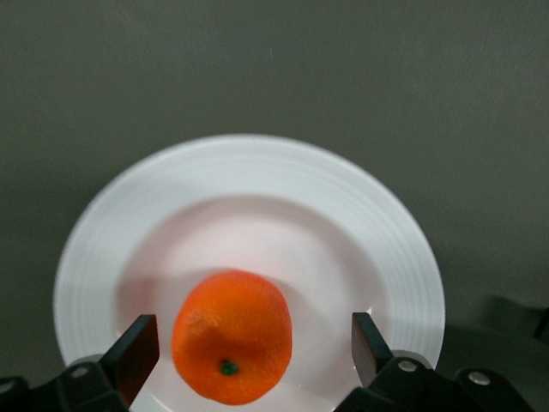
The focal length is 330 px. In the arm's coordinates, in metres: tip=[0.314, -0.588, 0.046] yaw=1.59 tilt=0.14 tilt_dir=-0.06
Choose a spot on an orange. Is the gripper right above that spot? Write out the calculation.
Orange: at (232, 338)
Going straight down, the gripper lands at: (256, 335)
Gap right in the picture ≈ -0.010 m
Gap up in the picture ≈ 0.005 m
Picture right, in the arm's axes = (cos(yaw), sin(yaw)) = (cos(1.59), sin(1.59)) = (-0.019, 1.000)
Picture up, in the arm's axes = (-sin(yaw), cos(yaw)) = (-1.000, -0.019)
Move = gap right * picture right + gap up * picture up = -0.010 * (-0.019, 1.000) + 0.005 * (-1.000, -0.019) = (-0.005, -0.010) m
Target = tip + move = (0.314, -0.588) + (-0.005, -0.010) = (0.309, -0.598) m
Distance to move = sqrt((-0.005)^2 + (-0.010)^2) = 0.011 m
Lined up (within 0.02 m)? 0.011 < 0.02, so yes
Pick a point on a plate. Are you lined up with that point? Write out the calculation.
Plate: at (275, 208)
Going straight down, the gripper lands at: (256, 335)
Gap right in the picture ≈ 0.010 m
Gap up in the picture ≈ 0.056 m
Picture right, in the arm's axes = (cos(yaw), sin(yaw)) = (cos(1.59), sin(1.59)) = (-0.019, 1.000)
Picture up, in the arm's axes = (-sin(yaw), cos(yaw)) = (-1.000, -0.019)
Move = gap right * picture right + gap up * picture up = 0.010 * (-0.019, 1.000) + 0.056 * (-1.000, -0.019) = (-0.056, 0.009) m
Target = tip + move = (0.314, -0.588) + (-0.056, 0.009) = (0.258, -0.579) m
Distance to move = sqrt((-0.056)^2 + 0.009^2) = 0.057 m
Lined up (within 0.02 m)? 0.057 >= 0.02, so no
